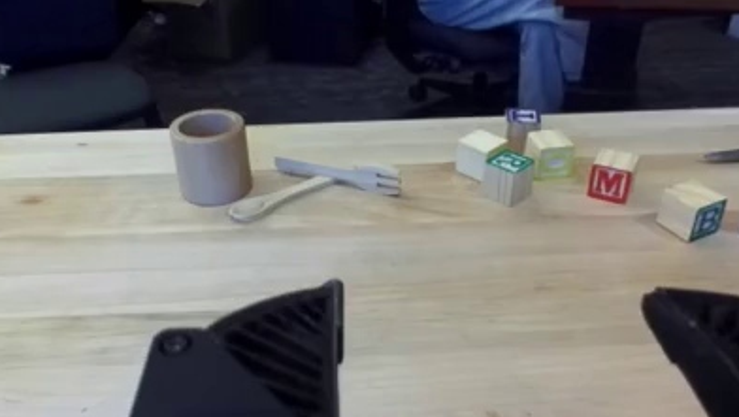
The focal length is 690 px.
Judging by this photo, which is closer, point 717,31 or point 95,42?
point 95,42

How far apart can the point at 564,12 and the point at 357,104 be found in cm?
111.2

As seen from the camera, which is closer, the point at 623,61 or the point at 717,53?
the point at 623,61

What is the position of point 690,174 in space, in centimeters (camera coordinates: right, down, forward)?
(26.4, -2.7, 57.5)

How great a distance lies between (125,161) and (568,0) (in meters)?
0.904

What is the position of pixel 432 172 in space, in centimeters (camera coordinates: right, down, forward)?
(5.3, -3.0, 58.0)

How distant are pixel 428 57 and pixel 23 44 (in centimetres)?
97.6

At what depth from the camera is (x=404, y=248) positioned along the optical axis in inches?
19.47

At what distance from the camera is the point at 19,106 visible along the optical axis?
4.853ft

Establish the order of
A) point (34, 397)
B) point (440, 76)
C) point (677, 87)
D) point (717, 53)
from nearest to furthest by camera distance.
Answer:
point (34, 397), point (440, 76), point (677, 87), point (717, 53)

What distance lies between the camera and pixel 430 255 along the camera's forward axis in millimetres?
486

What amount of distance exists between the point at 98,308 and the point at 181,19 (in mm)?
2262

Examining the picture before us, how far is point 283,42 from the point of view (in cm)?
257.0

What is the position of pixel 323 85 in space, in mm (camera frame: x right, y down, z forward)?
(-162, -424, 2401)

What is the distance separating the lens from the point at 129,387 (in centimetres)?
38.2

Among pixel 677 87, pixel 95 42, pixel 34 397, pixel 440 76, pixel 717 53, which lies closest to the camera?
pixel 34 397

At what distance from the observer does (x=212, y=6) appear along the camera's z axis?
95.88 inches

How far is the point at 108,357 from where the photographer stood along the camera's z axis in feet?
1.318

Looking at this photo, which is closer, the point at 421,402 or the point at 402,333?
the point at 421,402

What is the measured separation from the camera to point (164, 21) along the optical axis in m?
2.568

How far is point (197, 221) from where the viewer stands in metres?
0.522

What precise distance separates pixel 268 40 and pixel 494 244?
7.341ft

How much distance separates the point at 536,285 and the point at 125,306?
271 mm
